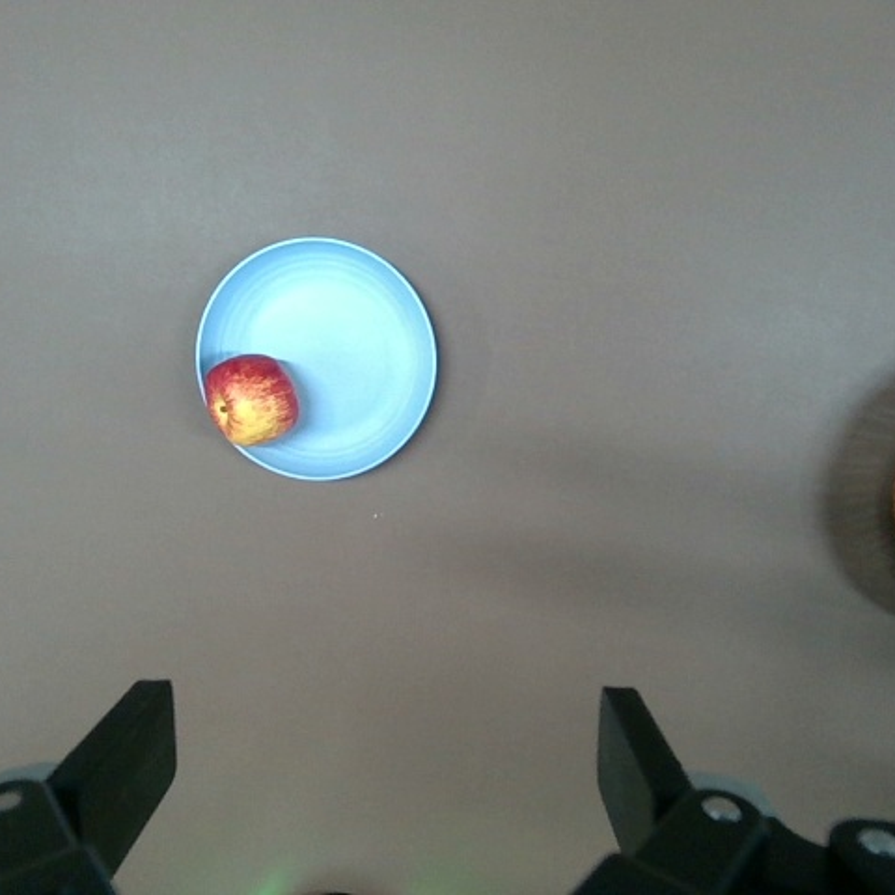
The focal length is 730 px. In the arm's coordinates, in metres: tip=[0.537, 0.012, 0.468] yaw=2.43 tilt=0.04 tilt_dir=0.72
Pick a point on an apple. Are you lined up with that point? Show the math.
Apple: pixel (250, 396)
Where the gripper would land: (424, 458)
Gap right in the picture ~ -0.132 m
Gap up in the picture ~ 0.059 m
Picture right, in the arm's axes = (cos(yaw), sin(yaw)) = (cos(2.43), sin(2.43)) = (-0.757, 0.653)
Picture up, in the arm's axes = (-sin(yaw), cos(yaw)) = (-0.653, -0.757)
Move = gap right * picture right + gap up * picture up = -0.132 * (-0.757, 0.653) + 0.059 * (-0.653, -0.757) = (0.061, -0.131) m
Target = tip + move = (0.537, 0.012) + (0.061, -0.131) = (0.598, -0.119) m
Distance to move = sqrt(0.061**2 + (-0.131)**2) = 0.145 m
Lined up (within 0.02 m)? 0.145 >= 0.02, so no
